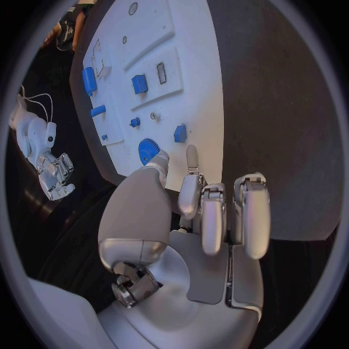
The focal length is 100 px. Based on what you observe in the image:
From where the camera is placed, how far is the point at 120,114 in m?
0.200

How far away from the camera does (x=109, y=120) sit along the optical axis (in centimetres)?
21.3

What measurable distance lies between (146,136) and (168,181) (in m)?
0.096

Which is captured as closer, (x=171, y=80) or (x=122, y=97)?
(x=171, y=80)

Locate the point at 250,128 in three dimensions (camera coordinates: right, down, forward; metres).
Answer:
(0.103, -0.051, 0.110)

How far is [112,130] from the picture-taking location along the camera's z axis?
0.745 ft

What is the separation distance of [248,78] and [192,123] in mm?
96

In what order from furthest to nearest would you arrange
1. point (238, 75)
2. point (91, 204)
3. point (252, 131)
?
1. point (91, 204)
2. point (252, 131)
3. point (238, 75)

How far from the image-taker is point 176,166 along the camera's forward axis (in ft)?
0.665

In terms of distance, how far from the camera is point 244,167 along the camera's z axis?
0.460 ft

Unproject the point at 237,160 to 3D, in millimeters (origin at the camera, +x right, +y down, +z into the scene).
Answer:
(97, -19, 141)

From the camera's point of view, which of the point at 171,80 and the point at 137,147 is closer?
the point at 171,80

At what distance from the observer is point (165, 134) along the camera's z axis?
0.582 ft

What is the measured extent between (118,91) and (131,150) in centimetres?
12.4

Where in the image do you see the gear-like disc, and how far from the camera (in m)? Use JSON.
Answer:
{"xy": [148, 151], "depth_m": 0.194}

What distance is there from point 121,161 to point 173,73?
0.894 ft

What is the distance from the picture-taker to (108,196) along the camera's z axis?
710mm

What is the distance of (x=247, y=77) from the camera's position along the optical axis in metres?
0.081
